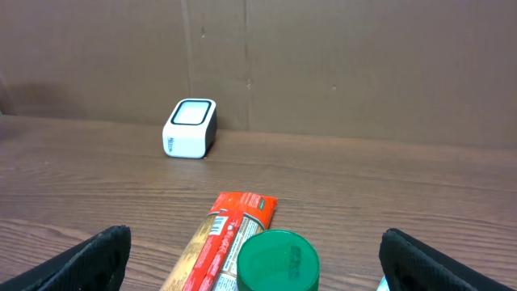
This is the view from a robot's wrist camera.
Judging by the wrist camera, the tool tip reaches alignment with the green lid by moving down.
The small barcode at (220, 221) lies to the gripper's left.
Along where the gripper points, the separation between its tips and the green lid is 8cm.
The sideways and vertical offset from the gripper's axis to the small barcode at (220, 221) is 4cm to the left and 13cm down.
